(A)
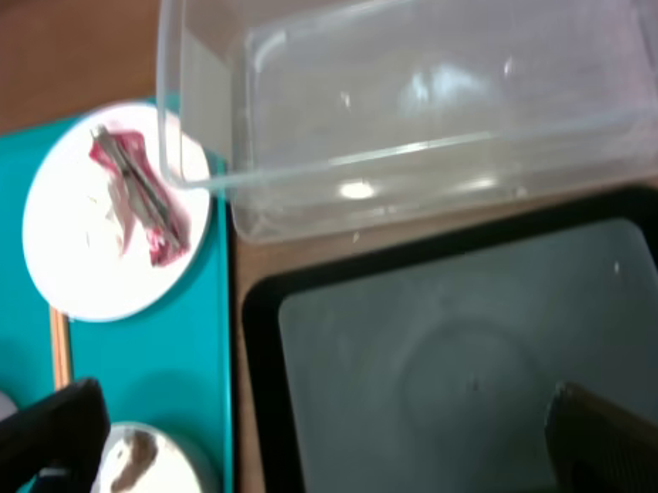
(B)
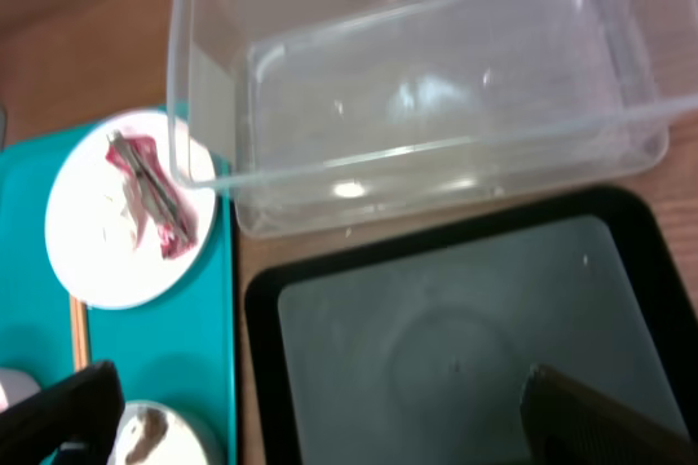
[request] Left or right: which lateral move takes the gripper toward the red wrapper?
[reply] left
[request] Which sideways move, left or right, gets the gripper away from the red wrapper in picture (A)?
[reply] right
